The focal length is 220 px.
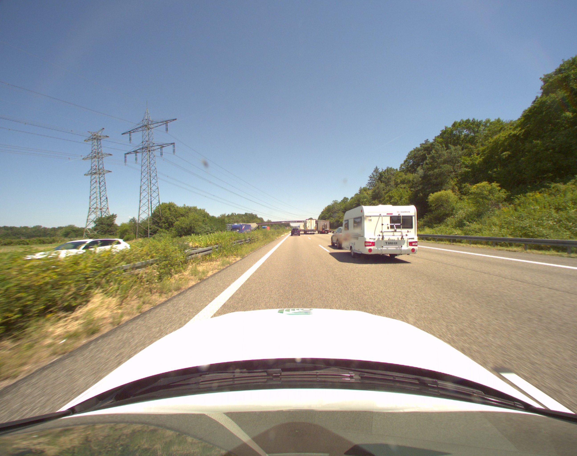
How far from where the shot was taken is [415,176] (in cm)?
3938

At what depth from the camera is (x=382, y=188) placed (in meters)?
58.2

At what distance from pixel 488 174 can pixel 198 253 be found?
37.3 m

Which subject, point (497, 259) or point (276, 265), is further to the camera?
point (497, 259)

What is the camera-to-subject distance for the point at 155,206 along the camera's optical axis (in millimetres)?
76539

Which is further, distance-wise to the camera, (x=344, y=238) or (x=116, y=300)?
(x=344, y=238)

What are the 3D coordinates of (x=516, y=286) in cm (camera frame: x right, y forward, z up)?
(556, 536, -145)

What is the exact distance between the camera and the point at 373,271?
7.66 meters

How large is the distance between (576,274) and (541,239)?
709cm

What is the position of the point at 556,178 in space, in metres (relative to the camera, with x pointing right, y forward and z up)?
(25.49, 20.87, 4.56)

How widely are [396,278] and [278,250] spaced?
994 centimetres

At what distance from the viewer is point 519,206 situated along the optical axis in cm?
1816

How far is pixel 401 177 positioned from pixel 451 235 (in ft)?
113

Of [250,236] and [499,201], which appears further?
[499,201]

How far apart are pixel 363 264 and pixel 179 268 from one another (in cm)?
687

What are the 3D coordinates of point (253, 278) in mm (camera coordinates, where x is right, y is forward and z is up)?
(-1208, 6716, -1592)

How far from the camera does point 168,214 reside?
7223 centimetres

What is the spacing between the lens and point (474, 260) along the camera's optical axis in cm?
947

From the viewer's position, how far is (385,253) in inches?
312

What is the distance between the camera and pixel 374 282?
19.9 feet

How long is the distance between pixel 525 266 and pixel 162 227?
80.1 m

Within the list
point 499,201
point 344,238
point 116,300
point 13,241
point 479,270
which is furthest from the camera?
point 13,241

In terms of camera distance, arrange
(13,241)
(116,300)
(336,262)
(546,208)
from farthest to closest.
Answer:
(13,241) > (546,208) > (336,262) > (116,300)
